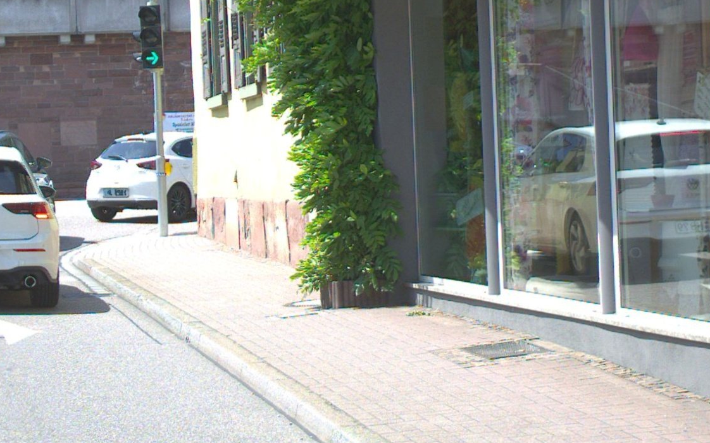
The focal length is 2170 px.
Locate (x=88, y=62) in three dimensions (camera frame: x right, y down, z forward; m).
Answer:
(-6.62, -3.93, 53.73)

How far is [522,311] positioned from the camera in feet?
45.6

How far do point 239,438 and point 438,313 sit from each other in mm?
4672

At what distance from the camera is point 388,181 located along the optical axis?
16335 mm

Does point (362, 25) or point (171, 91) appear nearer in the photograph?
point (362, 25)

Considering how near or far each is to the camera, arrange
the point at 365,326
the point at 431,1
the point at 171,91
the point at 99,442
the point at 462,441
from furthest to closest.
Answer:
the point at 171,91 > the point at 431,1 > the point at 365,326 > the point at 99,442 > the point at 462,441

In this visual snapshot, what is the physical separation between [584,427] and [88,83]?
44589mm

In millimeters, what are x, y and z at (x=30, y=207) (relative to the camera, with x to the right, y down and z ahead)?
(-2766, -115, 18400)

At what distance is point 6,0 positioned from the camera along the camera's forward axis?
52.7 meters

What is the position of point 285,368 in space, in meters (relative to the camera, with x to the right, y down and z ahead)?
(-0.42, 0.89, 13.20)

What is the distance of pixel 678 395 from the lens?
10903mm

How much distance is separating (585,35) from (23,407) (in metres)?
4.78

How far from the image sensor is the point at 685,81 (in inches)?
500

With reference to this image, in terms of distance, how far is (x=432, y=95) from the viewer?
16.3 metres

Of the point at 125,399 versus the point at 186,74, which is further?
the point at 186,74

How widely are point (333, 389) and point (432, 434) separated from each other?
74.8 inches

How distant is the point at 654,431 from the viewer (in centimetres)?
994

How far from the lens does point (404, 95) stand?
645 inches

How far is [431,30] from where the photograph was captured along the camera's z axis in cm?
1639

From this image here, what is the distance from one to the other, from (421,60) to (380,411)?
224 inches

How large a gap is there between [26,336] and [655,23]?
5.93 m

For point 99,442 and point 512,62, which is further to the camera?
point 512,62

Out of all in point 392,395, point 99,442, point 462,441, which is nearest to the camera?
point 462,441
